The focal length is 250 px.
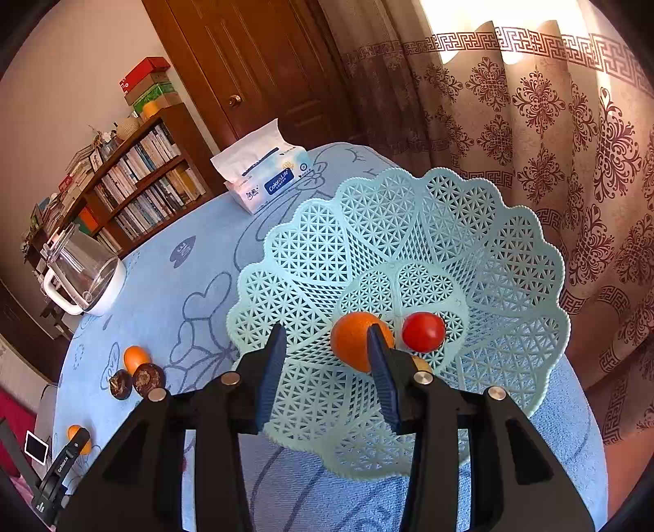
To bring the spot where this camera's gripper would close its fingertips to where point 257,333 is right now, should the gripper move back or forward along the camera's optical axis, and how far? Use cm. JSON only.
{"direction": "forward", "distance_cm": 3.5}

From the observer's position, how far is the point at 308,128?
3.829ft

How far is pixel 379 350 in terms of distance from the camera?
0.314ft

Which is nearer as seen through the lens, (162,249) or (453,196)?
(453,196)

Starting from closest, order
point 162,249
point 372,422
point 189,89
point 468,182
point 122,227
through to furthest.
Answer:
point 372,422
point 468,182
point 162,249
point 189,89
point 122,227

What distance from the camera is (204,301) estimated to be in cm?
26.5

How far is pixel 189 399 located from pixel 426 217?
0.20 meters

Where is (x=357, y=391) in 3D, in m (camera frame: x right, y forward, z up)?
(0.021, 0.146, -0.079)

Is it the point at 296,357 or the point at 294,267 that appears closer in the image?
the point at 296,357

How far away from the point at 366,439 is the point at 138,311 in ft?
1.24

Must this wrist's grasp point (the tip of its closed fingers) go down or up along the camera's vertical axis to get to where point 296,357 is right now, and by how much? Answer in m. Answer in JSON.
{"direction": "down", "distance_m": 0.025}

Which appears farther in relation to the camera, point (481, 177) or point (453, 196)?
point (481, 177)

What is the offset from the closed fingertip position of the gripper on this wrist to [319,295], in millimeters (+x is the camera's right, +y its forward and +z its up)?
(-5, 76, 14)

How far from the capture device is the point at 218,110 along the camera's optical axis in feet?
3.42

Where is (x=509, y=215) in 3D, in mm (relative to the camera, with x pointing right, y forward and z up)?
(127, 136, 36)

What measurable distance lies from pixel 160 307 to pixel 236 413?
310 millimetres

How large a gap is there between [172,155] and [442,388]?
138.3 cm

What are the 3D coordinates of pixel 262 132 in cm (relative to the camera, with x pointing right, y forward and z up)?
(-9.9, 34.8, 21.5)

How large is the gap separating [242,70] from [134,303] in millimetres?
1199

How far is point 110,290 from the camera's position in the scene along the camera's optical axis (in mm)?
375

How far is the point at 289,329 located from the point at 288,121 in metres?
1.26

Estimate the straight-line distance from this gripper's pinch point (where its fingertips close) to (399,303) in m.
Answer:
0.07

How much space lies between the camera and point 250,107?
1.06m

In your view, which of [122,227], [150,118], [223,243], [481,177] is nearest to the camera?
[223,243]

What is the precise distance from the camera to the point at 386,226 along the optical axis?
8.42 inches

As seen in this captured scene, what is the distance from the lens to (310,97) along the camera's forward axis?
1055 millimetres

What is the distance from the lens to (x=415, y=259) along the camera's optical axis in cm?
20.2
